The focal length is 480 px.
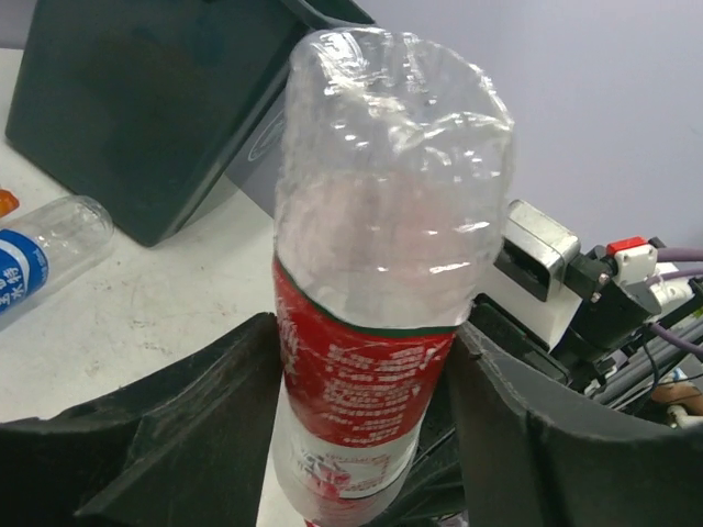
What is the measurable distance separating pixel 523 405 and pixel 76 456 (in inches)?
2.49

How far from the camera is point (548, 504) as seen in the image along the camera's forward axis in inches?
2.41

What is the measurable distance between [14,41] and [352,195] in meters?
0.81

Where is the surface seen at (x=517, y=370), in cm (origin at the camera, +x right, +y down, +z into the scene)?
(3.5, 2.2, 9.7)

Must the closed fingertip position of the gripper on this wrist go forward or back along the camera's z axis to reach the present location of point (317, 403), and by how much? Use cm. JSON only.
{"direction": "back", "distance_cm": 2.2}

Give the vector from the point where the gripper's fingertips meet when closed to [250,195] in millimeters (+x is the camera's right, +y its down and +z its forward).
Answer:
(-181, -139, 714)

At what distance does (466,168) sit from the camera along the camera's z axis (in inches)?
3.69

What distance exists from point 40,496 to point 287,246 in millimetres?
65

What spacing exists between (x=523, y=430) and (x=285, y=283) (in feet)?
0.20

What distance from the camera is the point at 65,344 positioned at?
44.2 centimetres

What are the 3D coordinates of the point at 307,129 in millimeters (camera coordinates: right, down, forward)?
(-9, -27, 96)

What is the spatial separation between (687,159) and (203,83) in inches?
26.65

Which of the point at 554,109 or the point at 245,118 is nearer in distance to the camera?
the point at 245,118

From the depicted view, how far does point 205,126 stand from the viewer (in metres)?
0.49

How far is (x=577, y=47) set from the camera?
657mm

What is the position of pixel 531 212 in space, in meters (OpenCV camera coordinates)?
(0.090, -0.026, 0.233)

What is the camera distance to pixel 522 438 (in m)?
0.07

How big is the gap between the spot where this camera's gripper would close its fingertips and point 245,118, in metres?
0.39

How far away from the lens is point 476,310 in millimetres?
257

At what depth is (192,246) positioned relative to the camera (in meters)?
0.64

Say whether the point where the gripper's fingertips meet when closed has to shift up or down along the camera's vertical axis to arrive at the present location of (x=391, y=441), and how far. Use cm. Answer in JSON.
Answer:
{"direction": "down", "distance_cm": 3.4}

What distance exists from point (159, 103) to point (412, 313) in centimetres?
46.5

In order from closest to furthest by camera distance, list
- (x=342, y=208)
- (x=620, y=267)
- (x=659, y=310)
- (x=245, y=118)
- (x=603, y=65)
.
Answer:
(x=342, y=208)
(x=620, y=267)
(x=659, y=310)
(x=245, y=118)
(x=603, y=65)

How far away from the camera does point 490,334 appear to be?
0.25 metres

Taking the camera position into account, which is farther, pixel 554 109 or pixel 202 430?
pixel 554 109

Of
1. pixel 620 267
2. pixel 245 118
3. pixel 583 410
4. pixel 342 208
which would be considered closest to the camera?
pixel 583 410

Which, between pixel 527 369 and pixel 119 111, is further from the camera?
pixel 119 111
